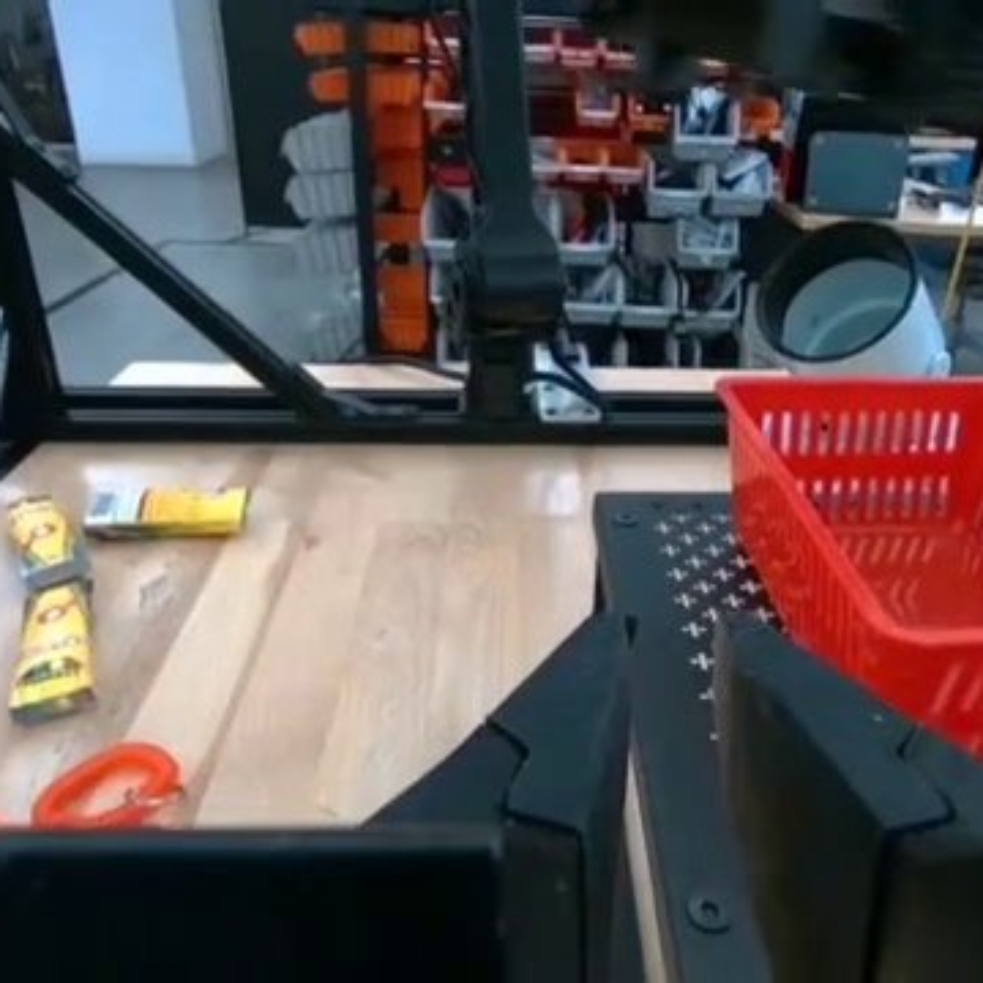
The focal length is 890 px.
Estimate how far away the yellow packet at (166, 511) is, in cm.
60.5
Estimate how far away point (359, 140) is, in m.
2.60
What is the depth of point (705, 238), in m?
2.29
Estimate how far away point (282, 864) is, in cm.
3.5
